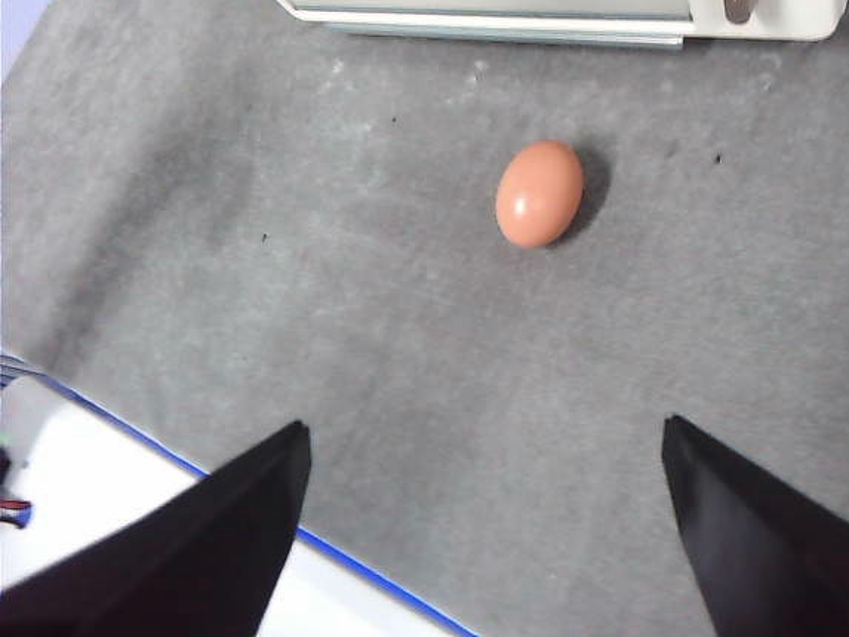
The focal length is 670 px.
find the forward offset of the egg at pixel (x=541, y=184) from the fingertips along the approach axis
0.225m

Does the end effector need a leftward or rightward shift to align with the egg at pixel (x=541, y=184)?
right

